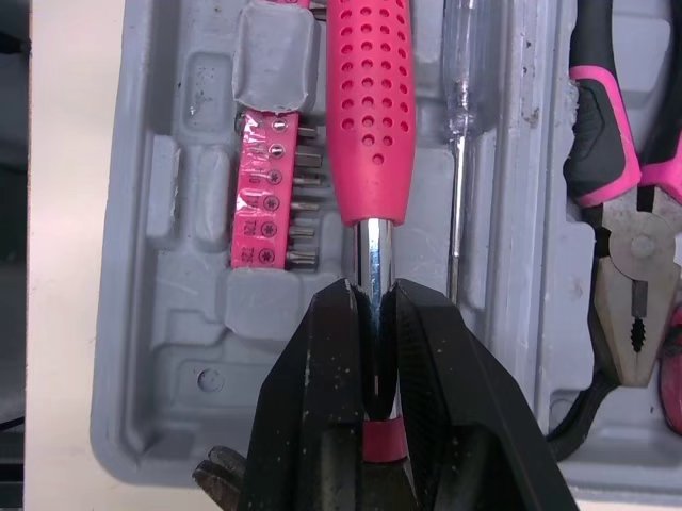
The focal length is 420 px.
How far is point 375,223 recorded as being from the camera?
9.9 centimetres

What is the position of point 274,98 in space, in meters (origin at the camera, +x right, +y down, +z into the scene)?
(-0.019, -0.046, 0.119)

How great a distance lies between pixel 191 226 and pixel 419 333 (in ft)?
0.262

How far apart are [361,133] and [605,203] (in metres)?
0.083

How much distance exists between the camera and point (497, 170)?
0.124m

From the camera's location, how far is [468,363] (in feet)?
0.213

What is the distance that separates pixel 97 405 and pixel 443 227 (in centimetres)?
10.8

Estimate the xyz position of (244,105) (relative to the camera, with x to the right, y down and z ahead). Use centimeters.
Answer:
(-2.8, -4.3, 11.8)

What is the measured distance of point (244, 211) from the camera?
0.118 m

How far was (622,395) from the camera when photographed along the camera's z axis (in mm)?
139

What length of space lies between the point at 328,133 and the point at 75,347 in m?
0.102

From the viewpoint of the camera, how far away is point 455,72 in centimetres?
13.0

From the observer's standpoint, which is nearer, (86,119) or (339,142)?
(339,142)

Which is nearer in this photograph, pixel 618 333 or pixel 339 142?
pixel 339 142

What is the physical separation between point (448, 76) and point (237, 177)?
7.3 cm

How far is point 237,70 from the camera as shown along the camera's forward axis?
118 millimetres

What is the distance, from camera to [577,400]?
0.131m

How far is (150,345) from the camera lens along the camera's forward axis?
12.2cm

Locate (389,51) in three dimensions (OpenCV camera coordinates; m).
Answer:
(0.012, -0.052, 0.104)

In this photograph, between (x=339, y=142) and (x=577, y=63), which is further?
(x=577, y=63)

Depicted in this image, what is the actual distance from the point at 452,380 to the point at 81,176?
0.128m
